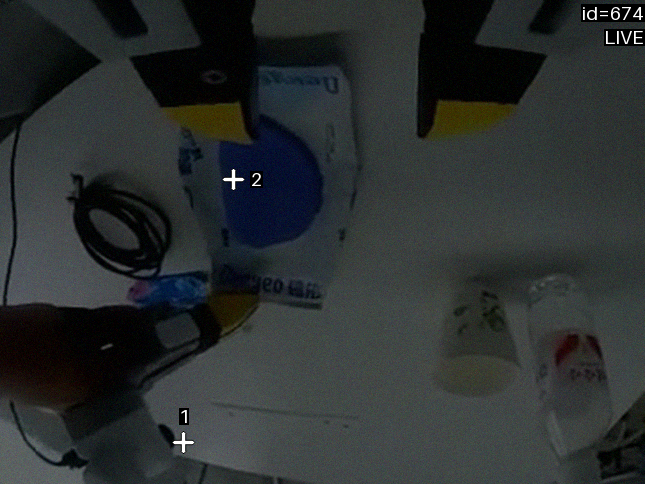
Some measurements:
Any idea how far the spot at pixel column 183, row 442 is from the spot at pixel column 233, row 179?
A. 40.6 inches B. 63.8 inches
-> A. 40.6 inches
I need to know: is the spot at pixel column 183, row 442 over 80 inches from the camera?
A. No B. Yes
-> A. No
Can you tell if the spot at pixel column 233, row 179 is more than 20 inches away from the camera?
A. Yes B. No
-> B. No
